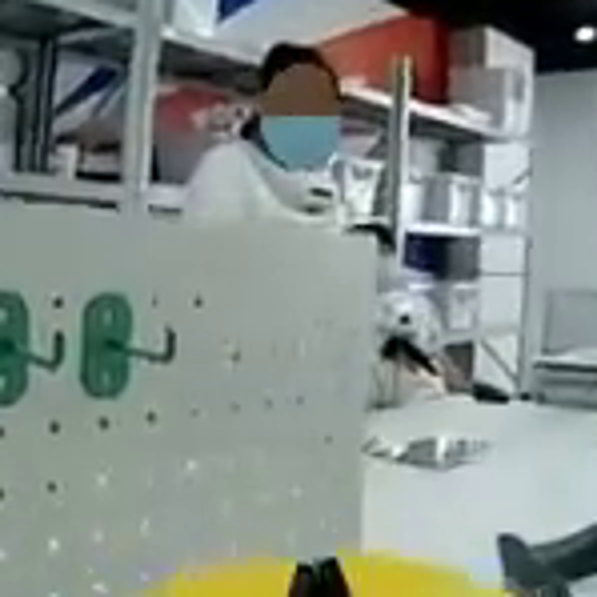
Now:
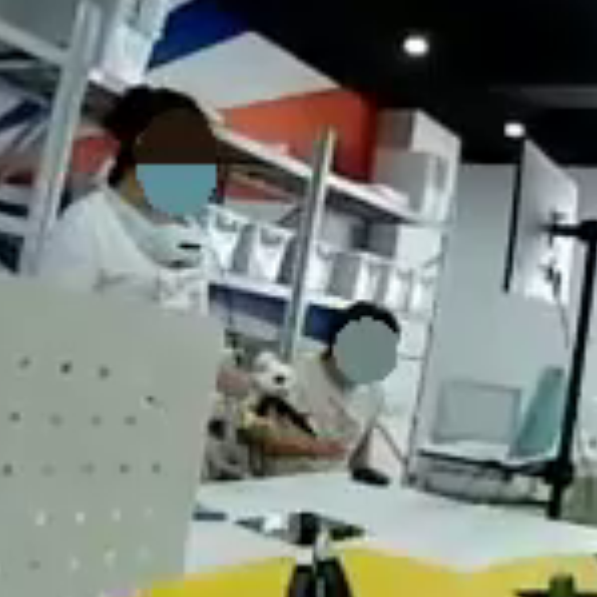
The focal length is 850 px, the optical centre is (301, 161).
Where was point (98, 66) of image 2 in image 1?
[169, 23]
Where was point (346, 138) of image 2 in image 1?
[421, 63]
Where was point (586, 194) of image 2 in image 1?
out of view
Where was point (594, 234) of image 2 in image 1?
out of view
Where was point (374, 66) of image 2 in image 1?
out of view
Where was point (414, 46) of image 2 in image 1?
out of view
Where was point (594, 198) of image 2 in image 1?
out of view
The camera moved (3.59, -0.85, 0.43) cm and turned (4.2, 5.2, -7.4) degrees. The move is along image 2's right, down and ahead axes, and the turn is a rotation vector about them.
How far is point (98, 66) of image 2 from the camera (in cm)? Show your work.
Same point in image 1: (169, 23)
Lens distortion: small
With the camera's turn undone = (169, 23) rotated by (-4.2, -5.2, 7.4) degrees = (106, 63)
Disparity in x = 106 − 98 = 8 px, too small to triangulate
Depth ≈ 291.1 cm
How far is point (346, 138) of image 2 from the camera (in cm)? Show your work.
Same point in image 1: (421, 63)
Lens distortion: small
With the camera's turn undone = (421, 63) rotated by (-4.2, -5.2, 7.4) degrees = (350, 137)
Disparity in x = 350 − 346 = 4 px, too small to triangulate
Depth ≈ 523.3 cm
